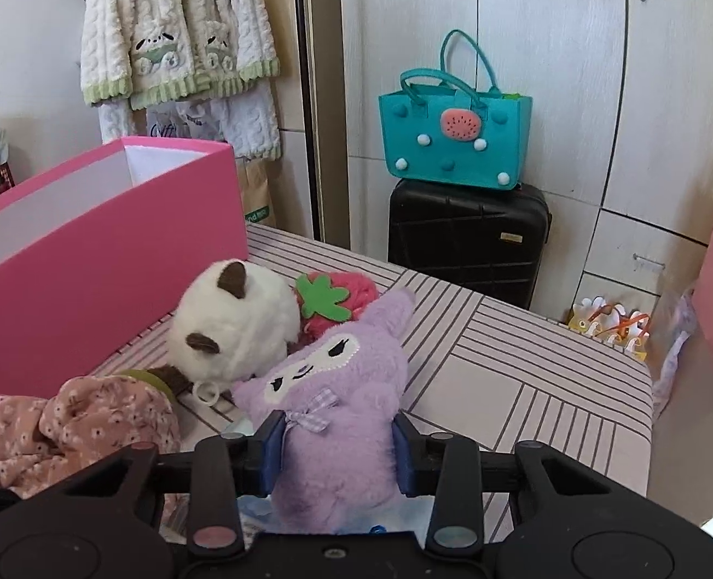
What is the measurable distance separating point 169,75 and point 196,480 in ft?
3.636

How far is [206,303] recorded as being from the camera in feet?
0.701

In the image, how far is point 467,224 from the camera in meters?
0.844

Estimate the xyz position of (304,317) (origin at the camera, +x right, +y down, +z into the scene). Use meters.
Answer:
(-0.034, 0.018, 0.265)

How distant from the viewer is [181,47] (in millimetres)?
870

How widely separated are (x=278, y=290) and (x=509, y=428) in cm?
16.0

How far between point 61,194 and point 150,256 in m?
0.202

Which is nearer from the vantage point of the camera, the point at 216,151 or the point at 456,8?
the point at 216,151

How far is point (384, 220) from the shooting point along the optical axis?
1198 millimetres

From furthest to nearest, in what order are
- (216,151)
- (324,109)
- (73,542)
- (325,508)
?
(324,109), (216,151), (325,508), (73,542)

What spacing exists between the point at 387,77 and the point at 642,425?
3.239 ft

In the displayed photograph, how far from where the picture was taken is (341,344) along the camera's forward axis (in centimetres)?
16.7

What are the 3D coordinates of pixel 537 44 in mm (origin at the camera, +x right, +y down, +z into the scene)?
(418, -574, 751)

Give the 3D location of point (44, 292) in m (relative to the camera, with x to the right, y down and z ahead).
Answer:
(-0.199, -0.003, 0.206)

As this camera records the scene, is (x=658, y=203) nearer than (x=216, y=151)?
No

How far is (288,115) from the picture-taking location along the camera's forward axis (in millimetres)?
1260

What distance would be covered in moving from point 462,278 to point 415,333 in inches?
25.72

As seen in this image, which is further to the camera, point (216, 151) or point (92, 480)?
point (216, 151)

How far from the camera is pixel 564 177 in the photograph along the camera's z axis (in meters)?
0.895

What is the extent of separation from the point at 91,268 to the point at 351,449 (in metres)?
0.220

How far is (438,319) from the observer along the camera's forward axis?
0.306 metres

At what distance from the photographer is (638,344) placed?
881 millimetres

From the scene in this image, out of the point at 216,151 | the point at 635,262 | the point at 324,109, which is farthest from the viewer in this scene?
the point at 324,109
